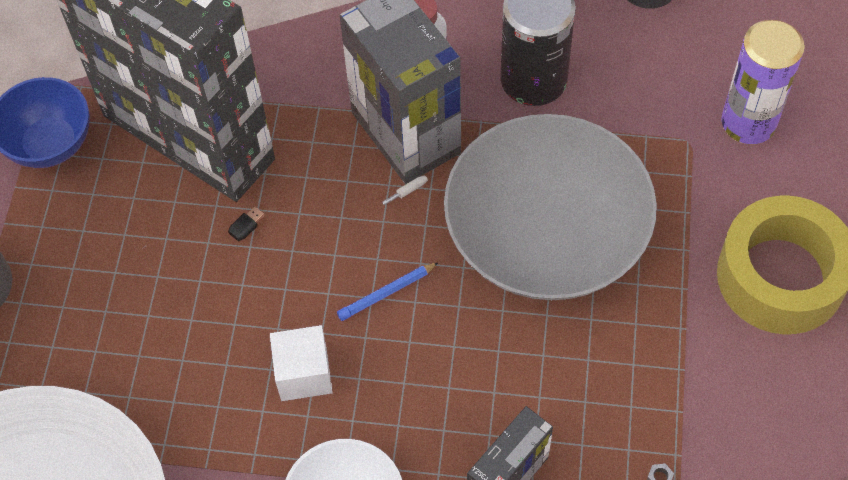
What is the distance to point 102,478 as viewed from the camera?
47.97 inches

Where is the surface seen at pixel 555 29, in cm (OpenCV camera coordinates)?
(11.9, -19.1, 128.9)

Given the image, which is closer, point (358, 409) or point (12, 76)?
point (358, 409)

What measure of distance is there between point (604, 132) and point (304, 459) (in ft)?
1.324

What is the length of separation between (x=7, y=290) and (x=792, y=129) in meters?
0.756

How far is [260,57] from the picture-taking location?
1.430m

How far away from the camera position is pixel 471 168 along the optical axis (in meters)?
1.312

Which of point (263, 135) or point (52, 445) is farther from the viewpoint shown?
point (263, 135)

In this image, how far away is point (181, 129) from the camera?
128.9 cm

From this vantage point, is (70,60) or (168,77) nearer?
(168,77)

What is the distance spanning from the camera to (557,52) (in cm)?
131.9

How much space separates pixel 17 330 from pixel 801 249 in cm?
72.1

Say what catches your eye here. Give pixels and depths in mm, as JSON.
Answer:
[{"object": "bowl", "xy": [550, 206], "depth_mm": 1334}, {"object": "pencil", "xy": [384, 291], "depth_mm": 1290}]

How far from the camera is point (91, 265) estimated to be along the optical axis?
1.321 m

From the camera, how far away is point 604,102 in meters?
1.394

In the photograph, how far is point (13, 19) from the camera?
67.83 inches

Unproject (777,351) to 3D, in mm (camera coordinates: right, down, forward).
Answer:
(314, 99, 1265)

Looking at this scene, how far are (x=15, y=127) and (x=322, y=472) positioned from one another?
468mm
